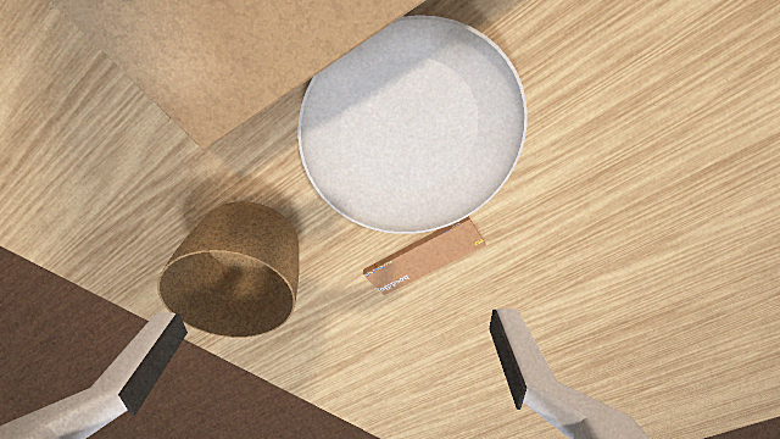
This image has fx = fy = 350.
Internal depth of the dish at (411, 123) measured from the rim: 2.2 cm
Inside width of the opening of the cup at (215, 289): 8.6 cm
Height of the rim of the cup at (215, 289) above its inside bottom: 6.1 cm
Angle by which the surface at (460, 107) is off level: 0 degrees
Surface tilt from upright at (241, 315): 3 degrees
